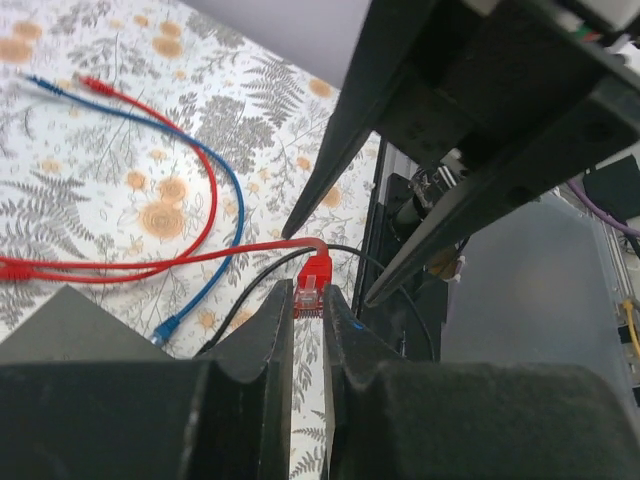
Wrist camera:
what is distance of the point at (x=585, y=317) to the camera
about 662 mm
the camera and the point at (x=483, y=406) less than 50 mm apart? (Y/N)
Y
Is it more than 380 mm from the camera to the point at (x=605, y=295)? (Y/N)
Y
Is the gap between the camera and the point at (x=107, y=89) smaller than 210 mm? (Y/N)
N
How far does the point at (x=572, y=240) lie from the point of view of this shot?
about 762 mm
